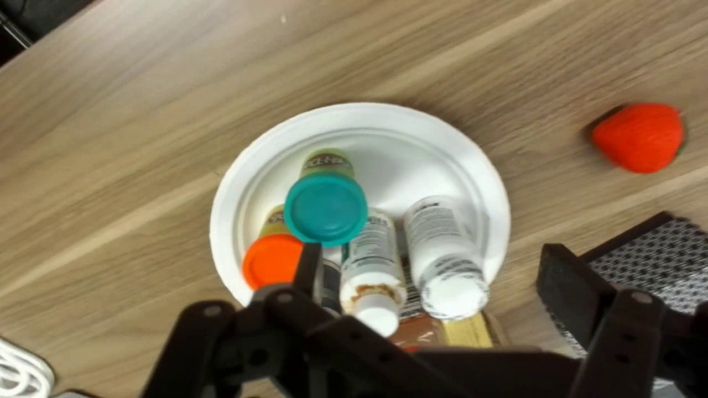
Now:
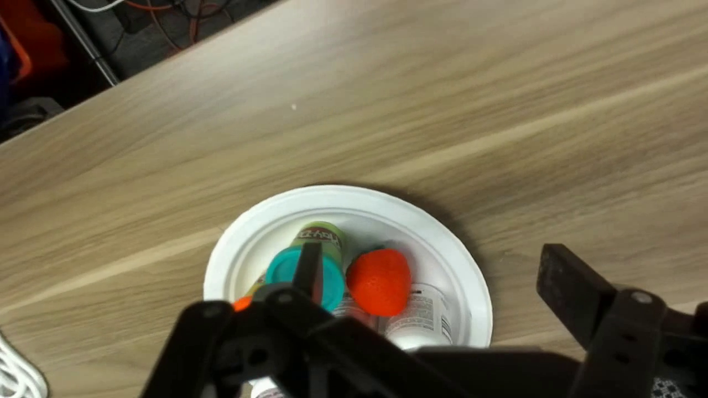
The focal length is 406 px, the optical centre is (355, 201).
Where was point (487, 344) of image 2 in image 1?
[505, 247]
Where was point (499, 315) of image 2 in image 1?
[516, 215]
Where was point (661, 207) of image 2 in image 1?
[669, 80]
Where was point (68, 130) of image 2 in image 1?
[16, 83]
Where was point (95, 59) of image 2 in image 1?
[2, 24]
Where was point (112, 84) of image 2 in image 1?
[26, 51]
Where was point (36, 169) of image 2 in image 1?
out of view
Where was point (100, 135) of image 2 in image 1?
[58, 85]
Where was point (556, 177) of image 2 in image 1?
[568, 63]
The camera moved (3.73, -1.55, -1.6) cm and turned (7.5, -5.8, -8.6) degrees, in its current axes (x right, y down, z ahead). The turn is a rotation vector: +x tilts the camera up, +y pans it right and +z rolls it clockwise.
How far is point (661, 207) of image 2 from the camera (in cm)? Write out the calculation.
Match in image 1: (669, 80)
Lens distortion: small
Without the rotation = (669, 80) rotated by (-7.5, 5.8, 8.6) degrees = (744, 182)
Shift in x = 744 − 661 = 83 px
Pixels from centre = 744 − 355 = 389 px
Depth = (focal length × move right − pixels from centre × move ahead) ÷ shift = (406 × 3.73 − 389 × (-1.6)) ÷ 83 = (1514.38 − (-622.4)) ÷ 83 = 2136.78 ÷ 83 = 25.7 cm
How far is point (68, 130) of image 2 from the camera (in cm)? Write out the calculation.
Match in image 1: (16, 83)
Lens distortion: small
Without the rotation = (16, 83) rotated by (-7.5, 5.8, 8.6) degrees = (105, 104)
Shift in x = 105 − 68 = 37 px
Pixels from centre = 105 − 355 = -250 px
Depth = (focal length × move right − pixels from centre × move ahead) ÷ shift = (406 × 3.73 − (-250) × (-1.6)) ÷ 37 = (1514.38 − 400) ÷ 37 = 1114.38 ÷ 37 = 30.1 cm
